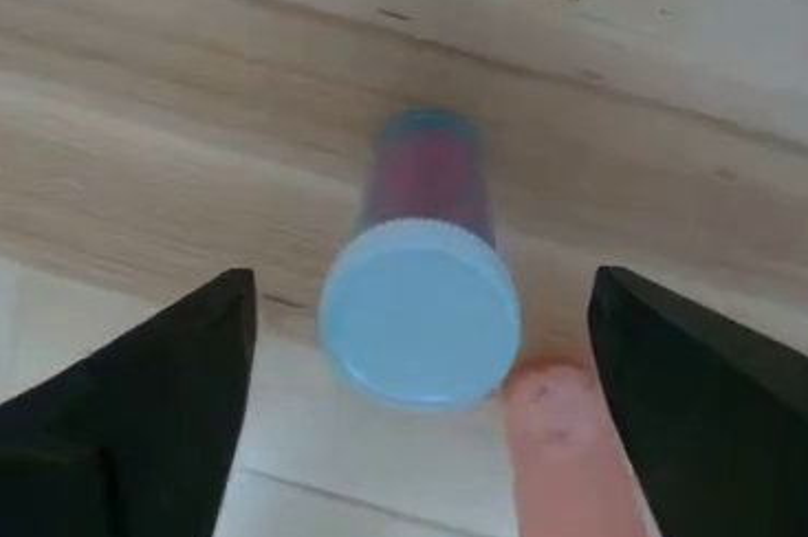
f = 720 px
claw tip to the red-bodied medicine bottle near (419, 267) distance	14 millimeters.
